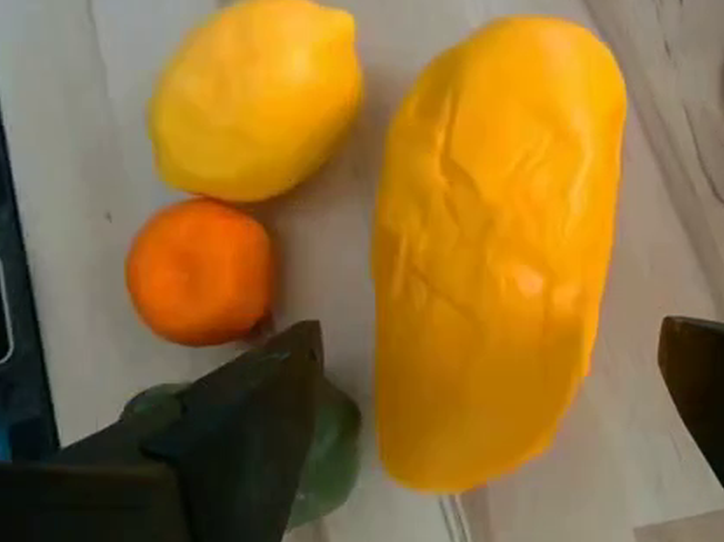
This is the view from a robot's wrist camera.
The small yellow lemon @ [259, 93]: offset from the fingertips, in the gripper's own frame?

left: 5.7cm; up: 4.1cm; forward: 5.1cm

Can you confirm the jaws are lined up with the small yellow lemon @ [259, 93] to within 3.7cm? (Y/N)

N

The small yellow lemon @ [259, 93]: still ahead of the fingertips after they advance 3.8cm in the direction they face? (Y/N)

Y

